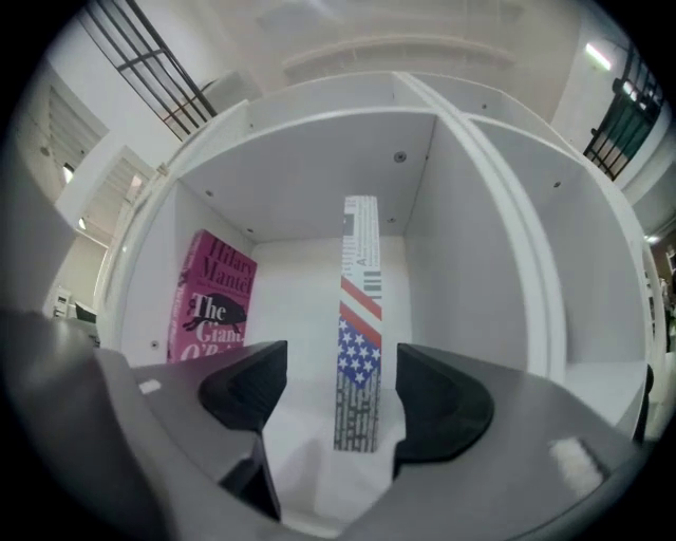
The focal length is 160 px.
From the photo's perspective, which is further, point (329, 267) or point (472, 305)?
point (329, 267)

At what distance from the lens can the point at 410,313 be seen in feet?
0.901

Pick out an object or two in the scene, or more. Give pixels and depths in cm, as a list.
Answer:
- book (357, 349): 11.4 cm

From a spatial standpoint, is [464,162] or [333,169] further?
[333,169]

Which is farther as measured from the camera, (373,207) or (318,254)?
(318,254)

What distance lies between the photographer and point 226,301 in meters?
0.280

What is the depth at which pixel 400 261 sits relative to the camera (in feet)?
1.014

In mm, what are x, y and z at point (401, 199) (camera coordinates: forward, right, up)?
(231, 98, 108)

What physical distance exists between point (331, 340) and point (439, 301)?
0.206m

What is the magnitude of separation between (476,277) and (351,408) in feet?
0.434

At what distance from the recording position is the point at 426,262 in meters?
0.201

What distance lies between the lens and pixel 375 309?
126 millimetres

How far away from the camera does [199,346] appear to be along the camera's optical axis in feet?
0.675

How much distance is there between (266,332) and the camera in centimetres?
31.6

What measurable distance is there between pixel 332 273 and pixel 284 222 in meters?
0.143

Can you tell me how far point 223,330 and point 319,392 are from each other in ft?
0.732

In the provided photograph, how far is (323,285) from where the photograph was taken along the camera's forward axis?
324 mm

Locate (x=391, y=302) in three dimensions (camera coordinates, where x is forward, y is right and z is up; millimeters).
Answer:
(287, 97, -66)
